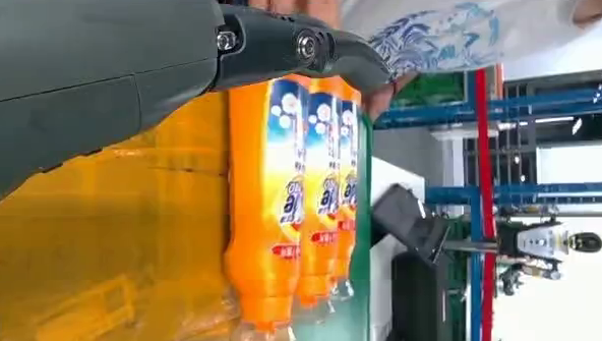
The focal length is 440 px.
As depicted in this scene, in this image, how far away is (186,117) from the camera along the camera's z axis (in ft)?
1.232

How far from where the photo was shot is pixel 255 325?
41.0 centimetres

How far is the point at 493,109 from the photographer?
2372 mm

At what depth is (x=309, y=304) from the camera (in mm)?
477

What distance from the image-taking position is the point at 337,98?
50.4cm
